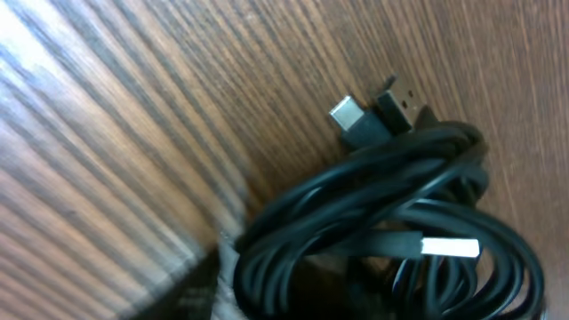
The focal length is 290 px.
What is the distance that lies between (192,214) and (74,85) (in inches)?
1.85

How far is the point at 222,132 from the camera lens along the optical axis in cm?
8.2

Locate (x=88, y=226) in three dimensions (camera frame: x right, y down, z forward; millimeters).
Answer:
(-59, 20, 86)

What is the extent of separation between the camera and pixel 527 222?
12.3 cm

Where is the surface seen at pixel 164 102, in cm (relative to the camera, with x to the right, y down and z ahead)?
(-3.2, -1.5, 7.6)

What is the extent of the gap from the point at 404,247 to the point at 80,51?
0.317 ft

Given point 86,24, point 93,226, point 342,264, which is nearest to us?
point 86,24

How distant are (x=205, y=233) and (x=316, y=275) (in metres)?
0.04

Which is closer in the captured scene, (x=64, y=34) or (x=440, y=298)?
(x=64, y=34)

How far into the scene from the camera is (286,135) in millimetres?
86

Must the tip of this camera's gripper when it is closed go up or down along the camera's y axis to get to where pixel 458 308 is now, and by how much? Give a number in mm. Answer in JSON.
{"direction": "down", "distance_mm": 18}

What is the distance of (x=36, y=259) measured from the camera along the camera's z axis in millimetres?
87

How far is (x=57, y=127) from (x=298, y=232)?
68 mm

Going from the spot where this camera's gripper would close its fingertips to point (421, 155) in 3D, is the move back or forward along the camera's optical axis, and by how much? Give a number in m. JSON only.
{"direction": "back", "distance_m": 0.019}

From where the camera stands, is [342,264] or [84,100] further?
[342,264]

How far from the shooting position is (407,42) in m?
0.08

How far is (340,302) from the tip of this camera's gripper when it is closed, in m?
0.04

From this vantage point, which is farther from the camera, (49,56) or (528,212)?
(528,212)

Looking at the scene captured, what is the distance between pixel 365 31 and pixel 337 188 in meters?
0.04

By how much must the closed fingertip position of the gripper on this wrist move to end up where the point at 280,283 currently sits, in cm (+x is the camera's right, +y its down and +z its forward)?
(0.0, 0.3, -0.8)

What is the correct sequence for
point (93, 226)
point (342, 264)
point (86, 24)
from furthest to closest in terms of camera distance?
1. point (342, 264)
2. point (93, 226)
3. point (86, 24)

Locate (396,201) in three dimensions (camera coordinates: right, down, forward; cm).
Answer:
(2.9, 1.0, 7.5)

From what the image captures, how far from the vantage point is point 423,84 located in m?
0.09

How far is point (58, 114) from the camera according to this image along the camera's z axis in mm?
72

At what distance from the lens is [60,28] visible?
0.213 feet

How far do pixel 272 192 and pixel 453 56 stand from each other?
69 mm

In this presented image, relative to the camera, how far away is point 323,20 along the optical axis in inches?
2.94
